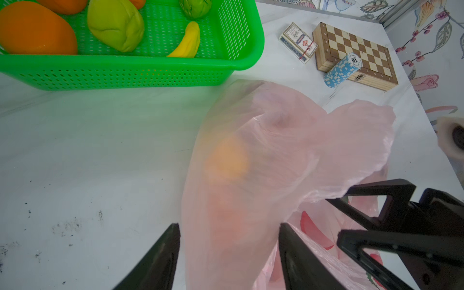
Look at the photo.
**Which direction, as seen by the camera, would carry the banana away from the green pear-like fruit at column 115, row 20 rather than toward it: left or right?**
right

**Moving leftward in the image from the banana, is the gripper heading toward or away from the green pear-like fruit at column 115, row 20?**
toward

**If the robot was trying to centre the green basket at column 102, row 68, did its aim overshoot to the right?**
yes

